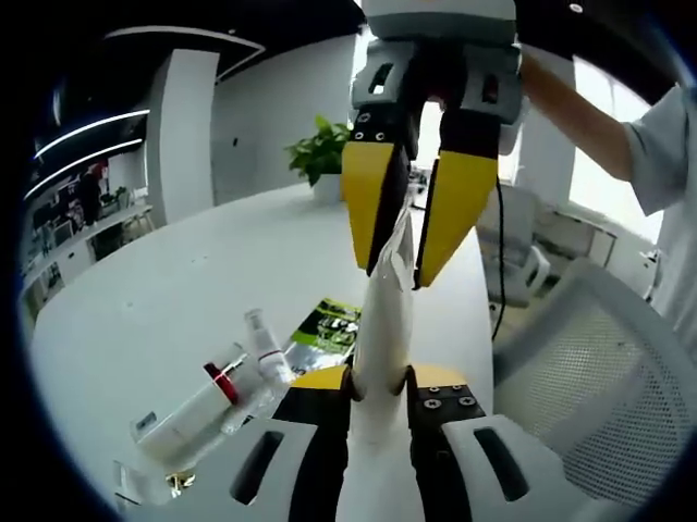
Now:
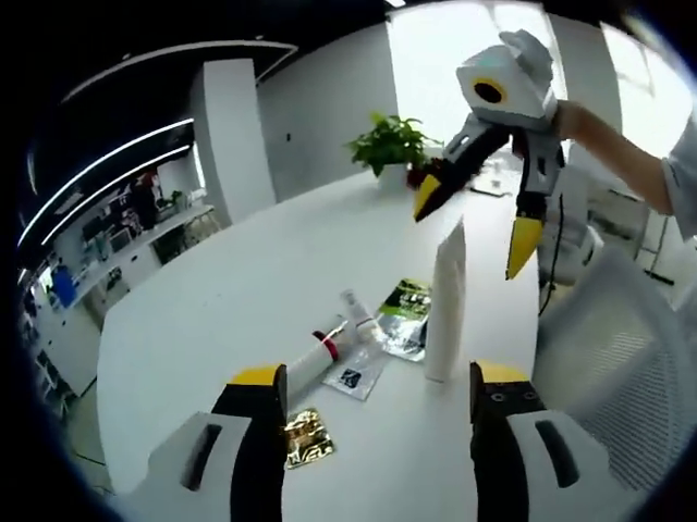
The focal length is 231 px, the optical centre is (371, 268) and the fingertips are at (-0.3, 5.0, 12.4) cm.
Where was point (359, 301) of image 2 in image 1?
[266, 326]
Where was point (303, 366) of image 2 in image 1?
[193, 409]
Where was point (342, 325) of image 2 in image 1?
[241, 358]
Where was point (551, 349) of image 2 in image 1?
[514, 378]
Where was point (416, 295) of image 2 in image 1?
[339, 320]
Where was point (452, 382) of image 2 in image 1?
[393, 436]
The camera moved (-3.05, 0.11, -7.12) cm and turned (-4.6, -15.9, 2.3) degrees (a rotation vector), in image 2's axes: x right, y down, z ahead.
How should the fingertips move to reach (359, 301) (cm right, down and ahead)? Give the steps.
Match in image 1: (266, 326)
Lens distortion: too large to triangulate
Depth ≈ 33.6 cm
Right of the camera ≈ -1.6 cm
Down from the camera ≈ 4.9 cm
From the fingertips = (right, down, depth) − fingertips = (-1.6, 4.9, 33.6) − (-0.3, 5.0, 12.4) = (-1.3, -0.1, 21.2) cm
Between the fingers? no
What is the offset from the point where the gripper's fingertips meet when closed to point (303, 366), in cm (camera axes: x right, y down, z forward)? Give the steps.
Match in image 1: (193, 409)
Lens distortion: too large to triangulate
Depth ≈ 24.8 cm
Right of the camera ≈ -8.0 cm
Down from the camera ≈ 11.6 cm
From the fingertips = (right, down, depth) − fingertips = (-8.0, 11.6, 24.8) − (-0.3, 5.0, 12.4) = (-7.7, 6.6, 12.4) cm
Between the fingers? no
